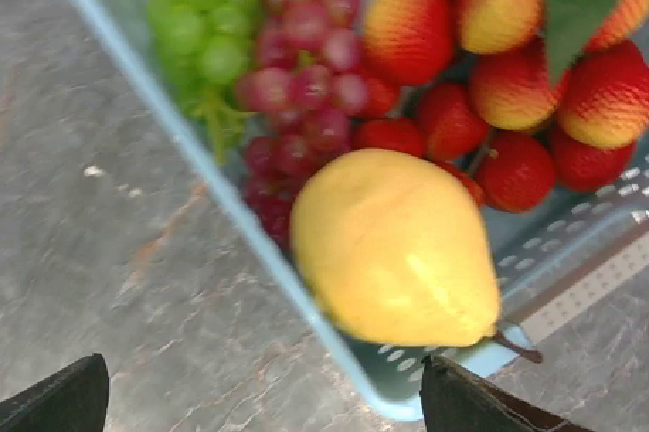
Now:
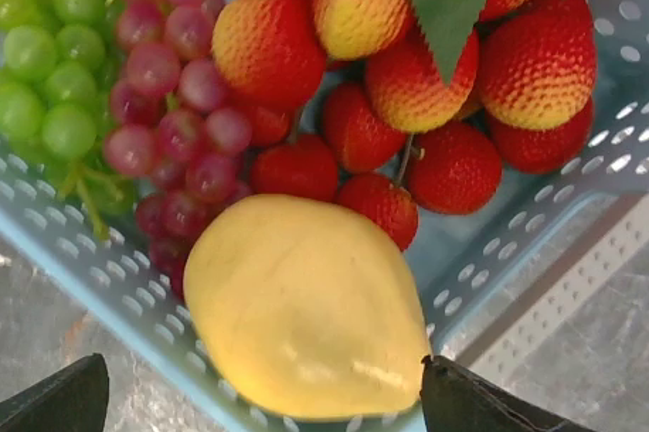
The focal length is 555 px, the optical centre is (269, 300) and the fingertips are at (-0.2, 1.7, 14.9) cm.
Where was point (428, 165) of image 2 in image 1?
[499, 163]
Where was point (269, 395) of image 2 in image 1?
[354, 316]
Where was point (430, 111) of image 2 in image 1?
[523, 111]
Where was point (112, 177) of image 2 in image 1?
[235, 113]
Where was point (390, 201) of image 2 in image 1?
[468, 184]
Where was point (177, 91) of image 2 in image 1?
[318, 49]
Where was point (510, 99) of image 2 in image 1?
[587, 115]
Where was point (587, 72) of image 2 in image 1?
out of view
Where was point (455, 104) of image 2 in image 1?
[544, 110]
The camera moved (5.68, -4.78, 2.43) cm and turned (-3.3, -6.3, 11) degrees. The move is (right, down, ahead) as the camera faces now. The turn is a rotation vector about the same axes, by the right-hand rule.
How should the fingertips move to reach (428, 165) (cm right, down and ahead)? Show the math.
Match in image 1: (499, 163)
Lens distortion: small
Without the rotation = (499, 163) rotated by (3.3, 6.3, -11) degrees = (543, 70)
Disparity in x = 543 - 428 = 115 px
Pixels from centre = 543 - 269 = 274 px
Depth = (focal length * move right - pixels from centre * move ahead) / disparity = (555 * 5.68 - 274 * 2.43) / 115 = (3152.4 - 665.82) / 115 = 2486.58 / 115 = 21.6 cm
Right of the camera = (x - centre x) * depth / focal length = (428 - 269) * 21.6 / 555 = 6.2 cm
Down from the camera = (y - centre y) * depth / focal length = (165 - 300) * 21.6 / 555 = -5.3 cm
From the fingertips = (right, down, depth) - fingertips = (6.2, -5.3, 21.6) - (-0.2, 1.7, 14.9) = (6.4, -7.0, 6.7) cm
Between the fingers? no
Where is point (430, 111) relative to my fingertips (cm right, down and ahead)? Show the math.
Match in image 1: (523, 111)
Lens distortion: small
Without the rotation = (523, 111) rotated by (3.3, 6.3, -11) degrees = (560, 8)
Disparity in x = 560 - 430 = 130 px
Pixels from centre = 560 - 269 = 291 px
Depth = (focal length * move right - pixels from centre * move ahead) / disparity = (555 * 5.68 - 291 * 2.43) / 130 = (3152.4 - 707.13) / 130 = 2445.27 / 130 = 18.8 cm
Right of the camera = (x - centre x) * depth / focal length = (430 - 269) * 18.8 / 555 = 5.5 cm
Down from the camera = (y - centre y) * depth / focal length = (111 - 300) * 18.8 / 555 = -6.4 cm
From the fingertips = (right, down, depth) - fingertips = (5.5, -6.4, 18.8) - (-0.2, 1.7, 14.9) = (5.7, -8.1, 3.9) cm
Between the fingers? no
